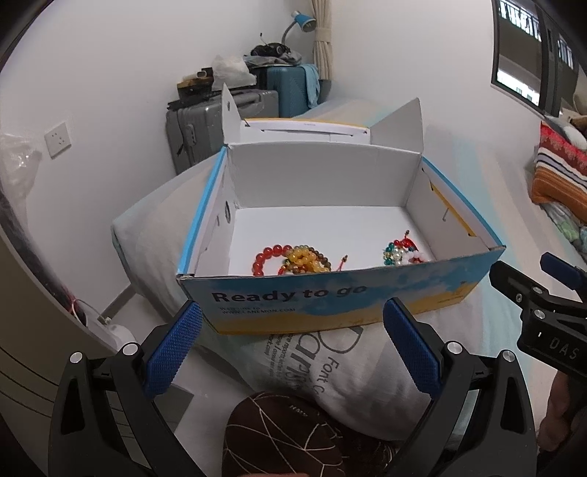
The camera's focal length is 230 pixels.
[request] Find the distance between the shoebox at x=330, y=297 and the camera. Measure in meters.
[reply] Approximately 0.183 meters.
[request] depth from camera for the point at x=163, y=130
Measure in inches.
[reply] Approximately 28.4 inches.
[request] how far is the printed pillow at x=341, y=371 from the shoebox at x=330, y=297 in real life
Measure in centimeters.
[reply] Approximately 11.4 centimeters.
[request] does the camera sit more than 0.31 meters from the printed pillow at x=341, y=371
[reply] No.
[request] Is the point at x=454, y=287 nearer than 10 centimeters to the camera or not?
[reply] No.
